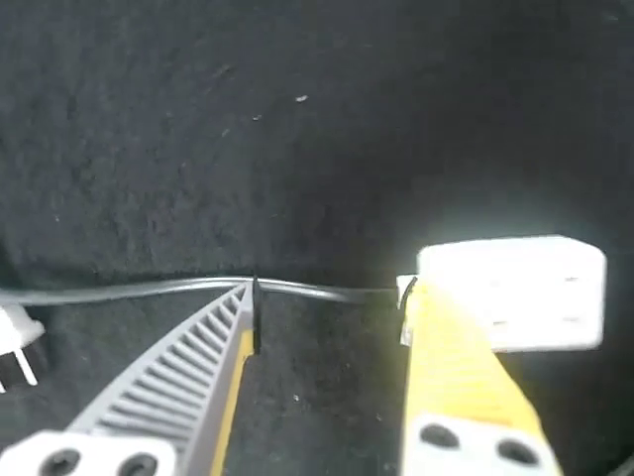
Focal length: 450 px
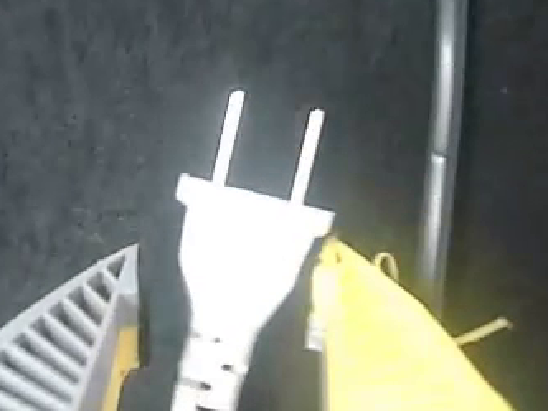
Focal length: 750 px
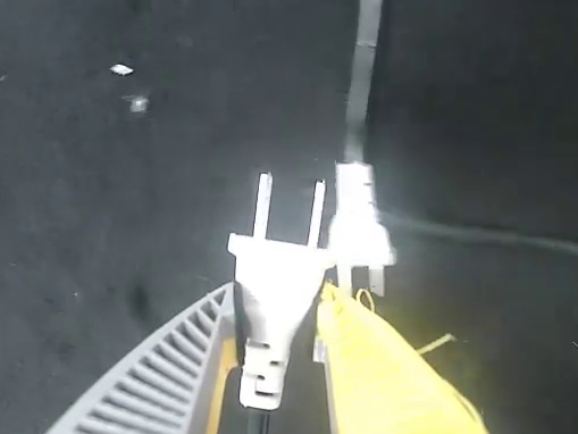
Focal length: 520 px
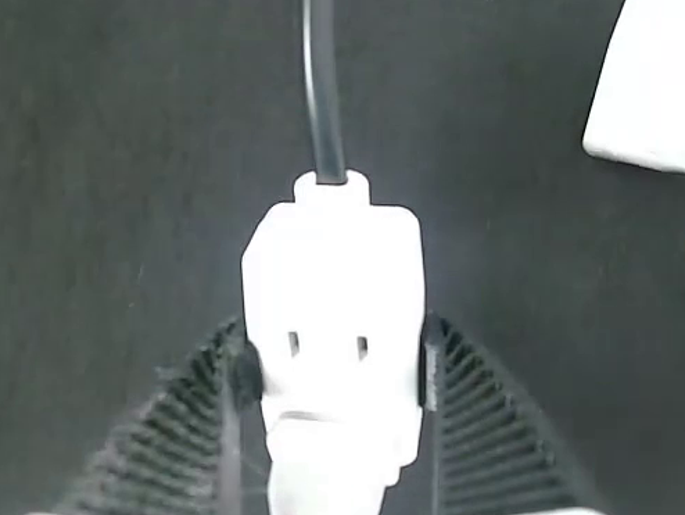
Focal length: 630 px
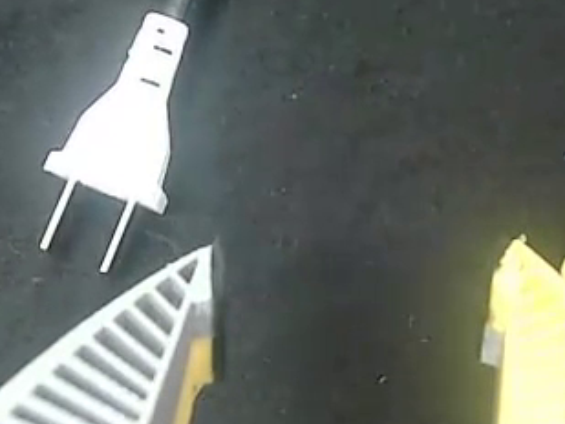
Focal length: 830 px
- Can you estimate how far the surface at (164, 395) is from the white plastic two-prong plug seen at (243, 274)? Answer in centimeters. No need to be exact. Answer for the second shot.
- 4 cm.
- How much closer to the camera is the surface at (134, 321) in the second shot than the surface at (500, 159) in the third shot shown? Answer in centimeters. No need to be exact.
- 8 cm.
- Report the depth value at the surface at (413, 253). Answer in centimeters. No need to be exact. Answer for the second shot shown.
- 13 cm.
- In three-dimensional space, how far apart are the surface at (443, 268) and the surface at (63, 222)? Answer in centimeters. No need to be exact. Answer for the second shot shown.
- 7 cm.
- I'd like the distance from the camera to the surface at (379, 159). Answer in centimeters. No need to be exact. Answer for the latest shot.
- 18 cm.
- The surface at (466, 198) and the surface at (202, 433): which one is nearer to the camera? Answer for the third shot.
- The surface at (202, 433).
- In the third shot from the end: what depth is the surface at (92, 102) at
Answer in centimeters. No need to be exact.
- 21 cm.
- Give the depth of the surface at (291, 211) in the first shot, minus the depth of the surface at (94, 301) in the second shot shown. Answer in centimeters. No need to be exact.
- 4 cm.
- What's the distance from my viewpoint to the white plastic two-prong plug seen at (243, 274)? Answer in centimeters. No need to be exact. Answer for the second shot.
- 11 cm.
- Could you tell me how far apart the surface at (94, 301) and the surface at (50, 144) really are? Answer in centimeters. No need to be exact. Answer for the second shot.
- 3 cm.
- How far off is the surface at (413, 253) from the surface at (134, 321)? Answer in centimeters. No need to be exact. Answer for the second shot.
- 5 cm.
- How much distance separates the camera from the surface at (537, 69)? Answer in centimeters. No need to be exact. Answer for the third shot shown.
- 18 cm.
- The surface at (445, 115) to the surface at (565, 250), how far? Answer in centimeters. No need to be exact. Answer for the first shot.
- 5 cm.
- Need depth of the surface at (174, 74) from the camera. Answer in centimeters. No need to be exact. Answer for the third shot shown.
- 20 cm.
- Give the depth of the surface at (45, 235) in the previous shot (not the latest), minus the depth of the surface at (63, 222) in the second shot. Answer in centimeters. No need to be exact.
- 7 cm.
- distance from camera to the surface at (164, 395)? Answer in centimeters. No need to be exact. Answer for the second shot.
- 14 cm.
